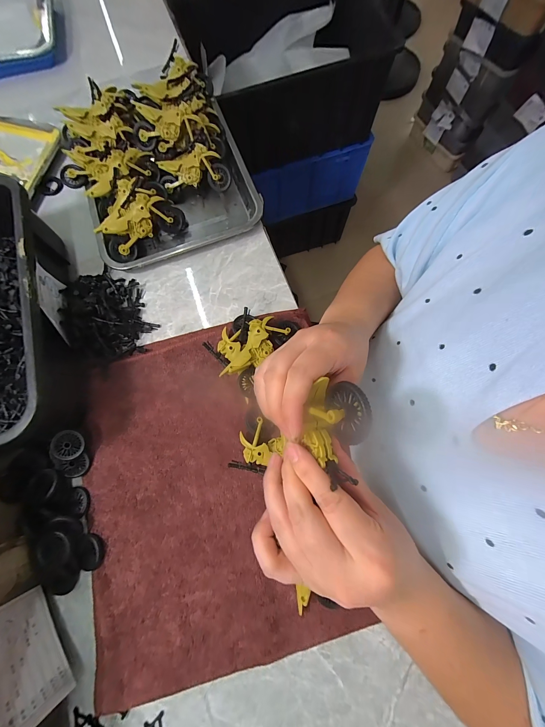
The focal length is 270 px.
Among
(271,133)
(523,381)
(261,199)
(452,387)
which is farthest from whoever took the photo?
(271,133)

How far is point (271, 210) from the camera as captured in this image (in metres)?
1.057

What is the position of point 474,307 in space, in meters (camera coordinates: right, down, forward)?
(0.145, -0.040, 0.194)

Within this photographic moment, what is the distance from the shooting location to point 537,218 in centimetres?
17.4

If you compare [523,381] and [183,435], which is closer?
[523,381]

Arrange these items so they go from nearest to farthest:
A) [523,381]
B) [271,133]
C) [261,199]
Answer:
1. [523,381]
2. [261,199]
3. [271,133]

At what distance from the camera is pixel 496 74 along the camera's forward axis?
106.6cm

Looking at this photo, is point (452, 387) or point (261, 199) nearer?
point (452, 387)

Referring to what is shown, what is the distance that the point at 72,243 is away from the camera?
0.456 meters

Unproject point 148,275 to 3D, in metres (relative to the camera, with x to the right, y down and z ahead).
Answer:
(-0.196, -0.139, 0.429)

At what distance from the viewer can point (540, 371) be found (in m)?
0.160

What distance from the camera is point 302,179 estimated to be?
966 mm

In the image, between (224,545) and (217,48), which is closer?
(224,545)

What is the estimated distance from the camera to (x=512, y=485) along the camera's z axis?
0.551 ft

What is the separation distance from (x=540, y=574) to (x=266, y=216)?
3.863 feet

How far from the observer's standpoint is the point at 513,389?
16.9 cm

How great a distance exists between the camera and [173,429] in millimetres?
360

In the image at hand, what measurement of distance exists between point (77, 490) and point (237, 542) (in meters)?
0.214

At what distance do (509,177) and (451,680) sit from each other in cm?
36.8

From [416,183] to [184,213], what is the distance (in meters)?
1.498

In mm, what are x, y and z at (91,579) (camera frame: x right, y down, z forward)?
(-211, 252, 317)

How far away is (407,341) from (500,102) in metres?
1.578

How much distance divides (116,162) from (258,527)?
20.55 inches
